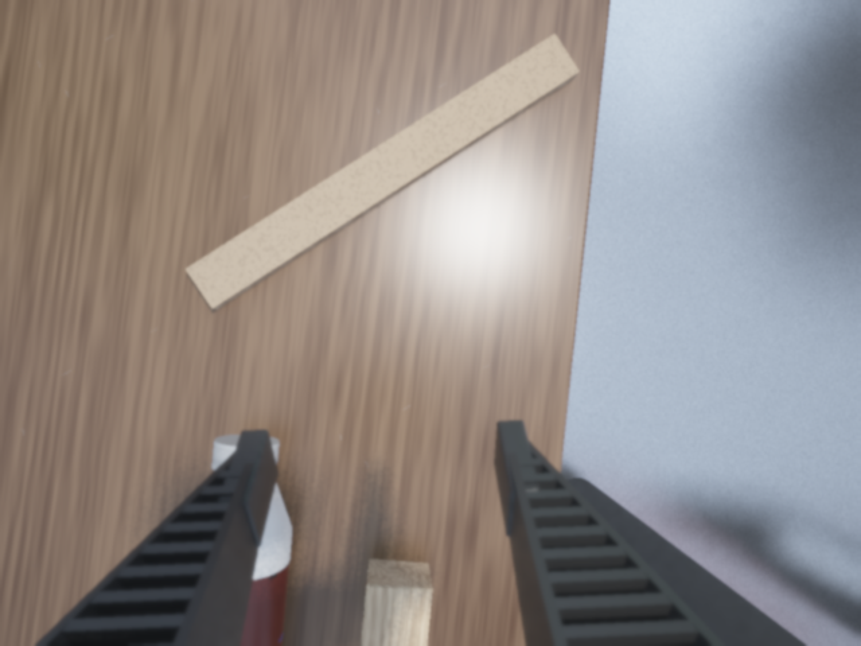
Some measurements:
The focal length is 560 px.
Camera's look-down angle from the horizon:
86 deg
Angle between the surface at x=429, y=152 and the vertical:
90 deg
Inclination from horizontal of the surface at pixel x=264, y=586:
45 deg
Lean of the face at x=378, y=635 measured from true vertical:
90 deg
